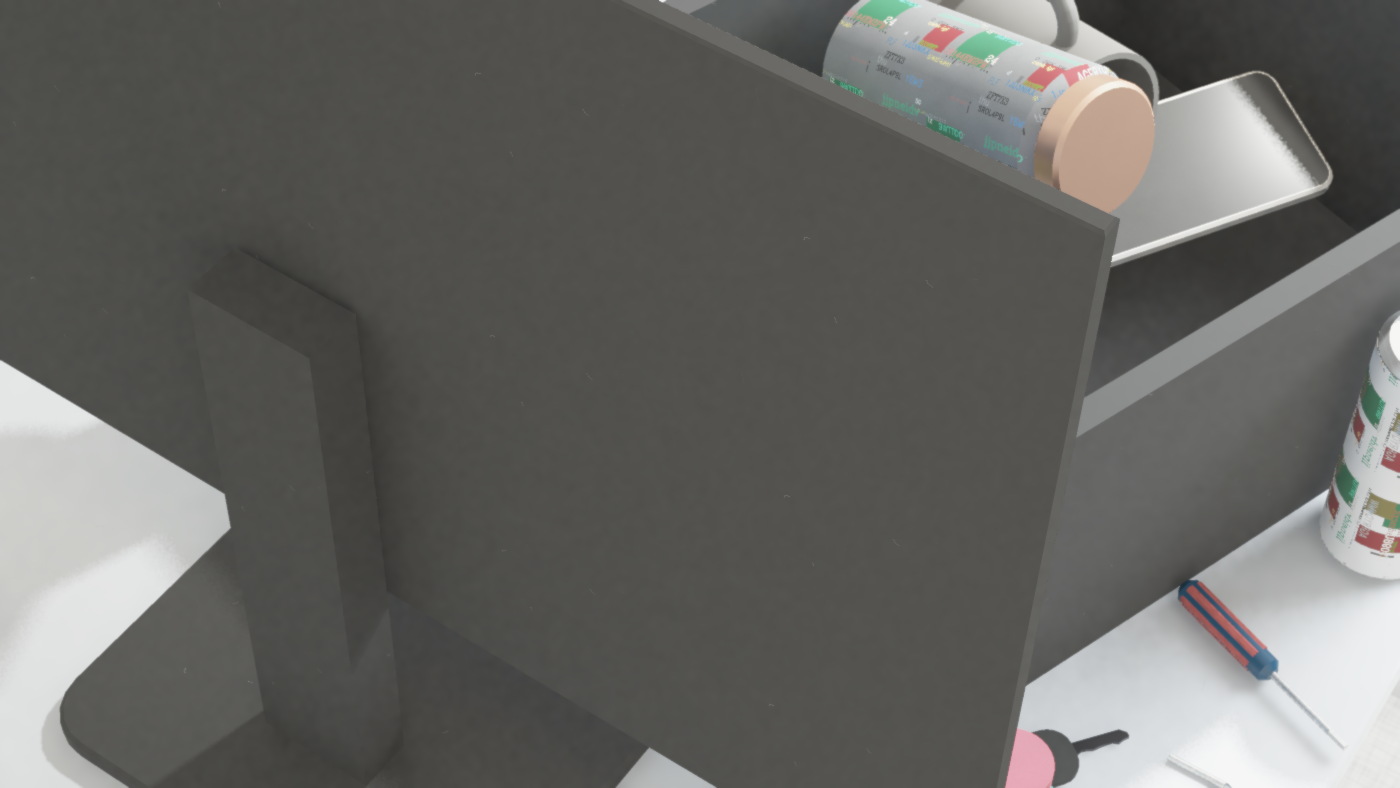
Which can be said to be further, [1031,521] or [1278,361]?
[1278,361]

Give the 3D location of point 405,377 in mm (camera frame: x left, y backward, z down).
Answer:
(103, -933, -6)

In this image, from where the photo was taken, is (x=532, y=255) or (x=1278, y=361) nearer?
(x=532, y=255)

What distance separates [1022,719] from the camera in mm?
1154

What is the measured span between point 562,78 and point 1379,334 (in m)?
0.49

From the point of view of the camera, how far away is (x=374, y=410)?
0.96m

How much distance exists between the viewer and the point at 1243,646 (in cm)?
116.7

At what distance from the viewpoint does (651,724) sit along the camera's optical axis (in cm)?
98.9

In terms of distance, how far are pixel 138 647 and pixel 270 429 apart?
238 millimetres

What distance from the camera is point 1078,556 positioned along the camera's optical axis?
3.645 feet

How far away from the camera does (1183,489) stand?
113.5 cm

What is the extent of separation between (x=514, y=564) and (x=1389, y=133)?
1.801 ft

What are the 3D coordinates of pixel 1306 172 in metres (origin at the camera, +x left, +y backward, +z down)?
(-0.289, -1.269, -0.106)

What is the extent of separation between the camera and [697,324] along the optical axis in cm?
81.0

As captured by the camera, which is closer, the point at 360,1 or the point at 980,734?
the point at 360,1

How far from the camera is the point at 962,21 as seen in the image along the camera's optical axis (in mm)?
1182

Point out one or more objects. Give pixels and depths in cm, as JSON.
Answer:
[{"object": "screwdriver", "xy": [1243, 645], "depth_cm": 116.7}]

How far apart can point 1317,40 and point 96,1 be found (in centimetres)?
65.4
